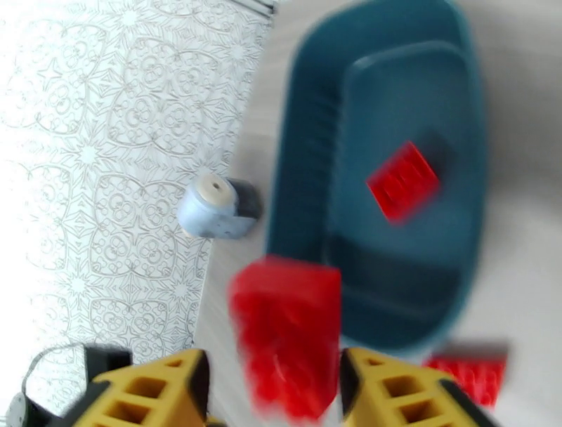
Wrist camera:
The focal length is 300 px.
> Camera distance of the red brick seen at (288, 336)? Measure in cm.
About 9.0 cm
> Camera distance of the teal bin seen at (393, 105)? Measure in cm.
About 22.2 cm
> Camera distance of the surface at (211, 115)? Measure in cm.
About 46.3 cm
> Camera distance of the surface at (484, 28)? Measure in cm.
About 14.9 cm
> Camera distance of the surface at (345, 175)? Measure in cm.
About 25.7 cm
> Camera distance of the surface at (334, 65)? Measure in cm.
About 24.6 cm
